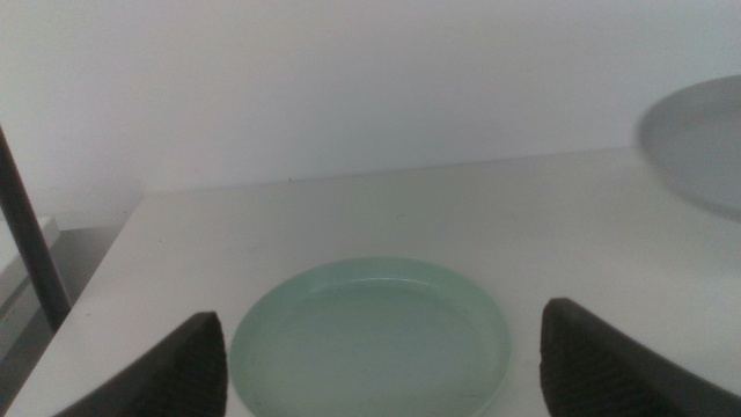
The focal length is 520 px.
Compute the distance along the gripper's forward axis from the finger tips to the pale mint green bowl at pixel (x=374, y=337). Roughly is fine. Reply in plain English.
About 9 inches.
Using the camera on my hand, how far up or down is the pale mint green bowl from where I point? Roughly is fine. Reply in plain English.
6 inches down in the wrist view.
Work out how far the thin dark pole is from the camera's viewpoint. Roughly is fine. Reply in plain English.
Around 15 inches.
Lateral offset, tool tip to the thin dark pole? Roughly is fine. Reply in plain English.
It comes to 11 inches left.
